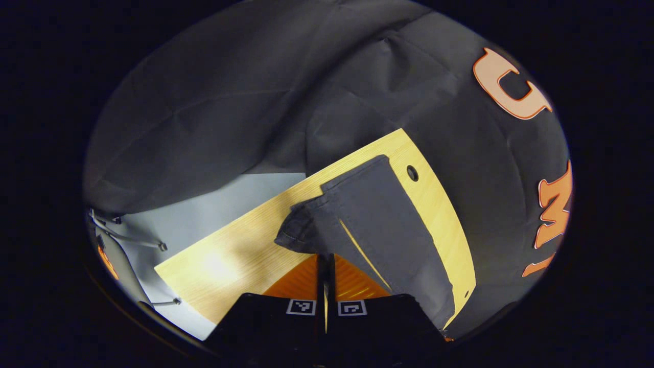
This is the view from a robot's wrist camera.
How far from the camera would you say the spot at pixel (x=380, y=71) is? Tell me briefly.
Its depth is about 46.7 centimeters.

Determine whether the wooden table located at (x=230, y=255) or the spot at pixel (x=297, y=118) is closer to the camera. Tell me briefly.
It's the wooden table located at (x=230, y=255).

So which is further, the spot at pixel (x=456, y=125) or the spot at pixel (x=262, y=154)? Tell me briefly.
I'd go with the spot at pixel (x=262, y=154).

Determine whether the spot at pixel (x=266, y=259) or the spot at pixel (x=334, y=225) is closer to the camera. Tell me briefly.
The spot at pixel (x=266, y=259).

